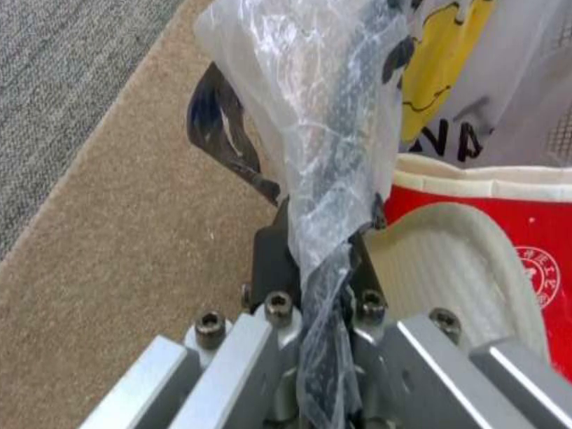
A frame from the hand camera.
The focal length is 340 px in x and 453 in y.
Question: How far from the camera would you say the spot at pixel x=294, y=108 is? No need to be exact. Say it as you would aloud.
Answer: eleven centimetres

Question: How far from the camera would you say the spot at pixel x=9, y=232 is? No need to be exact. Say it as you would aloud.
Answer: thirty centimetres

Question: How far from the camera would you say the spot at pixel x=279, y=359 is? No need to be exact. Say it as you would aloud.
Answer: nine centimetres

Question: How far from the camera would you say the spot at pixel x=501, y=361 is? No need to be exact. Say it as you would aloud.
Answer: eight centimetres

Question: How far from the camera would you say the spot at pixel x=206, y=163 is? No need to be exact. Say it as you would aloud.
Answer: thirty-seven centimetres

Question: How far from the camera would you say the spot at pixel x=282, y=294 is? No need to be exact. Say it as you would aloud.
Answer: ten centimetres

Question: distance camera the spot at pixel x=26, y=233
No need to be exact. Say it as you would aloud.
Answer: twenty-nine centimetres

Question: Compute the norm of the vector from the spot at pixel x=501, y=361 to the spot at pixel x=282, y=294. No need to be exact. Say it as you would aloud.
Answer: six centimetres

